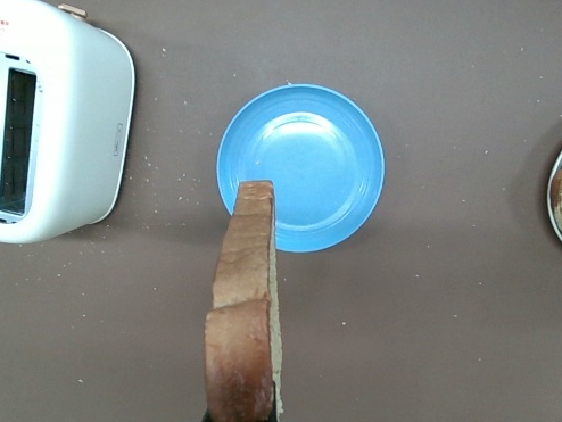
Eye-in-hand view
Relative to the camera, point (x=314, y=81) sits at a depth of fifty-three centimetres.
The estimated depth of point (x=207, y=118) from the camera is fifty-four centimetres.
Looking through the camera, point (x=203, y=54) is about fifty-three centimetres away.
The distance separating point (x=178, y=314) and point (x=390, y=366) is roughly thirty centimetres.
The estimated depth of point (x=390, y=366) from the camera is fifty-nine centimetres.
The camera sees point (x=492, y=14) at a depth of fifty-two centimetres.
Point (x=203, y=54) and point (x=207, y=118) are seven centimetres apart.
In camera coordinates, point (x=197, y=352) has a depth of fifty-nine centimetres.
